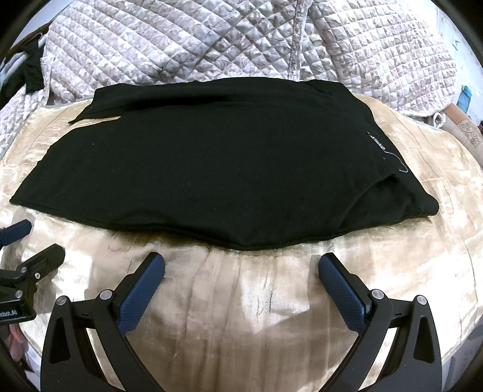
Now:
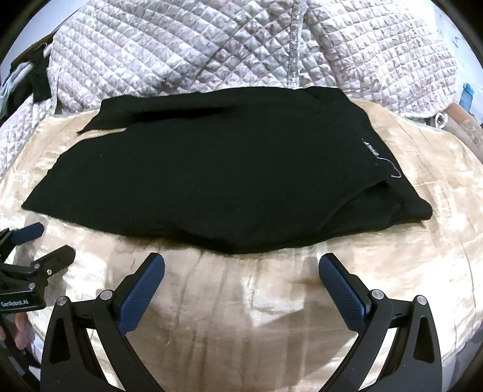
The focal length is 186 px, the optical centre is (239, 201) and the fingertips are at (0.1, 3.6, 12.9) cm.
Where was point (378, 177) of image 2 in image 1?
[387, 171]
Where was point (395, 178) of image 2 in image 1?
[402, 172]
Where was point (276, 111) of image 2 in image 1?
[282, 101]
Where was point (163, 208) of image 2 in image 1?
[162, 201]
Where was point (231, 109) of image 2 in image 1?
[232, 98]
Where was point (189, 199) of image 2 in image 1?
[192, 191]
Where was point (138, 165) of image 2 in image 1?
[133, 154]
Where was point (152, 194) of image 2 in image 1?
[150, 185]
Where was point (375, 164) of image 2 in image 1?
[383, 158]
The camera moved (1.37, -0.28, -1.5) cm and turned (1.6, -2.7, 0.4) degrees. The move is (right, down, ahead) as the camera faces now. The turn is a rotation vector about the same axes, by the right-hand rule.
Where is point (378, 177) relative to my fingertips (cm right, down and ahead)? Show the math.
Match in image 1: (387, 171)
Lens distortion: too large to triangulate
Estimated depth ≈ 14.5 cm
Right of the camera ≈ 13.7 cm
Down from the camera ≈ -2.4 cm
Offset = (right, down, depth) - fingertips = (13.7, -2.4, 14.5) - (0.1, 3.6, 12.9) = (13.6, -6.0, 1.6) cm
Between the fingers? no
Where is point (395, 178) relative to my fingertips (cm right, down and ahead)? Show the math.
Match in image 1: (402, 172)
Lens distortion: too large to triangulate
Estimated depth ≈ 14.3 cm
Right of the camera ≈ 16.3 cm
Down from the camera ≈ -2.5 cm
Offset = (right, down, depth) - fingertips = (16.3, -2.5, 14.3) - (0.1, 3.6, 12.9) = (16.2, -6.1, 1.4) cm
Between the fingers? no
